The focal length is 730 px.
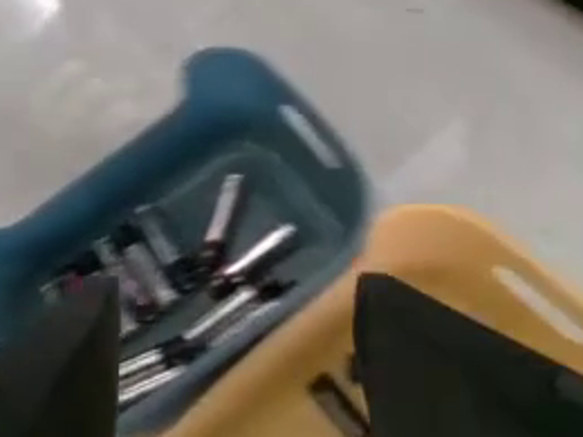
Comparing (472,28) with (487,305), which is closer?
(487,305)

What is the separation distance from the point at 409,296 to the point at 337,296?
0.537 ft

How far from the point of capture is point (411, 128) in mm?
318

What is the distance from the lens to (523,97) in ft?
1.034

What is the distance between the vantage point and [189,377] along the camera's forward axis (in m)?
0.235

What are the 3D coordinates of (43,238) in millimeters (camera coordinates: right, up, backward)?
(-105, -9, -297)

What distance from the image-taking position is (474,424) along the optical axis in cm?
7.6

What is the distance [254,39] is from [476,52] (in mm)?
100

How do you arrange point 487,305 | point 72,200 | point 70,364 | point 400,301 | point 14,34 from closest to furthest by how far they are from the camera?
1. point 70,364
2. point 400,301
3. point 487,305
4. point 72,200
5. point 14,34

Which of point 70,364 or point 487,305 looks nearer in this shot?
point 70,364

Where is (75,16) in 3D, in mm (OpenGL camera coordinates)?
(-117, 110, -378)

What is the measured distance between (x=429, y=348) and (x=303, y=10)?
29.1 centimetres

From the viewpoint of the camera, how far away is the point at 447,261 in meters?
0.262

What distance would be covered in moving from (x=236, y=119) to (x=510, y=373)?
238 mm

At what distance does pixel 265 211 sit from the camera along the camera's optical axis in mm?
309

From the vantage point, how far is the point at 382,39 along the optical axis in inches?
13.29

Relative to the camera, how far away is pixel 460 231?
0.242 meters

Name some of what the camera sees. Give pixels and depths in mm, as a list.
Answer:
- orange tray (476, 270): 254 mm
